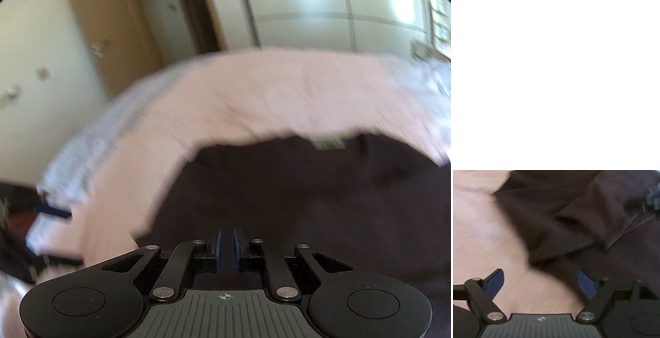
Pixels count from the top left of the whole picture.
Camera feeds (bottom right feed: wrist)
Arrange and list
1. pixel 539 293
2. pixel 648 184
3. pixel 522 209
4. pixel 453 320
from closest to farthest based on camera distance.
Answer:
pixel 453 320 < pixel 539 293 < pixel 522 209 < pixel 648 184

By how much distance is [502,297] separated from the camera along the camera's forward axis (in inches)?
8.88

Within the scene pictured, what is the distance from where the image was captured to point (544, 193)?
1.028ft

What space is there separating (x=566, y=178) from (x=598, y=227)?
0.499 feet

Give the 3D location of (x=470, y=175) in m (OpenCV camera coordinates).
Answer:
(-0.221, -0.202, 0.332)

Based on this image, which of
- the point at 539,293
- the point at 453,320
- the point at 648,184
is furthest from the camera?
the point at 648,184

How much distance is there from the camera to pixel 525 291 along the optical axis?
233 millimetres

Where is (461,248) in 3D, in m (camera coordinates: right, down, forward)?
(-0.175, -0.007, 0.254)

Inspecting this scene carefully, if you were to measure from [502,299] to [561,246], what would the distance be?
125 millimetres

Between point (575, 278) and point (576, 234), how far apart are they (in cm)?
7.8

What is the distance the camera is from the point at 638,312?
6.4 cm

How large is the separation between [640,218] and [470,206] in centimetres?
37.2

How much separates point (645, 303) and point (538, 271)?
0.20 m

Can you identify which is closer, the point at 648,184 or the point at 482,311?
the point at 482,311

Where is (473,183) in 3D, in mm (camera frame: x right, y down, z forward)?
(-202, -170, 320)

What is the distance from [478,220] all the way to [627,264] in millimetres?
291

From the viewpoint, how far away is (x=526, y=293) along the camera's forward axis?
0.764ft

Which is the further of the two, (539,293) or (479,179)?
(479,179)

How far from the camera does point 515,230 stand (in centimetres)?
28.0

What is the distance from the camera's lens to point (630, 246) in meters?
0.27

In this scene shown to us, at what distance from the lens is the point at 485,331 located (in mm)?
53

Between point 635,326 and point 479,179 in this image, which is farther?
point 479,179

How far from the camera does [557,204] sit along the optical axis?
30.4cm
